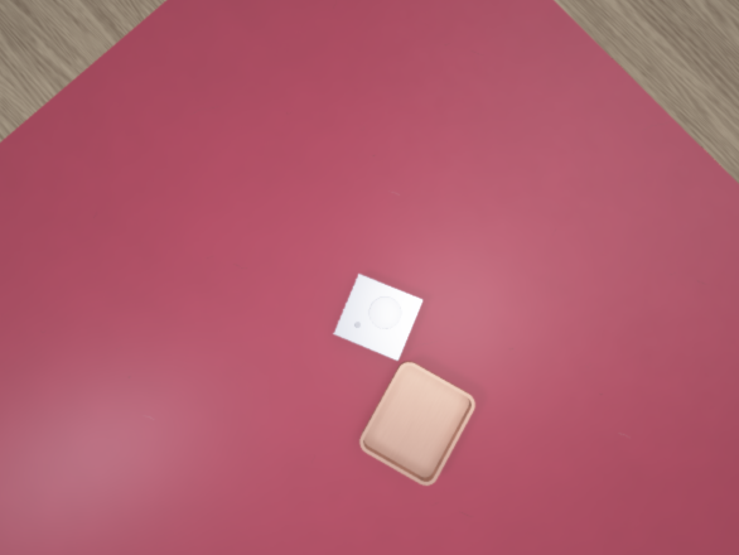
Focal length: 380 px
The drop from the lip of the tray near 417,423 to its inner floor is 0.01 meters.
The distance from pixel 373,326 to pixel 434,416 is 0.10 meters.
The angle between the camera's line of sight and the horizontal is 83 deg.
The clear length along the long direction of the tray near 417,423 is 0.08 meters.
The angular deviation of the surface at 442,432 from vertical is 90 deg.
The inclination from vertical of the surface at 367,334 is 90 deg.
